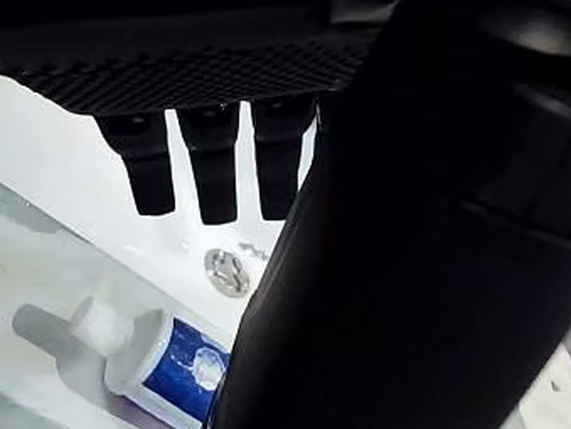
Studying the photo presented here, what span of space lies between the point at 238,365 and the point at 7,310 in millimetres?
147

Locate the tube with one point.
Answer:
(172,369)

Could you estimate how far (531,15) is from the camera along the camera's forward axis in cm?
5.1

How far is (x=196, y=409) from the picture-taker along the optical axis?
0.20 metres

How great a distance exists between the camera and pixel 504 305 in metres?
0.06

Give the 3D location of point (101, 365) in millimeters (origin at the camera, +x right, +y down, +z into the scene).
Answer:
(-73, 61, 198)

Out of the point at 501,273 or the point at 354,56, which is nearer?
the point at 501,273

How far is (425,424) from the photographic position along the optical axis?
62 millimetres

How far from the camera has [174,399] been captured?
7.67 inches

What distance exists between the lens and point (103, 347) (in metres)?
0.20

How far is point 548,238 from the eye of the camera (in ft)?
0.17

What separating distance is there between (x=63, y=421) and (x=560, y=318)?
0.564 feet

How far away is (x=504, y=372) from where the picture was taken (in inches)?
2.34

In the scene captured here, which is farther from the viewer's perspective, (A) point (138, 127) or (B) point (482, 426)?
(A) point (138, 127)

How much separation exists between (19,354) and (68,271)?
0.04 m

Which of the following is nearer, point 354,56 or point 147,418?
point 354,56

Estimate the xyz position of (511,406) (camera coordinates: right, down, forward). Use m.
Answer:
(0.028, 0.024, 0.064)

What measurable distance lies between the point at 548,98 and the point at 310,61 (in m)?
0.04
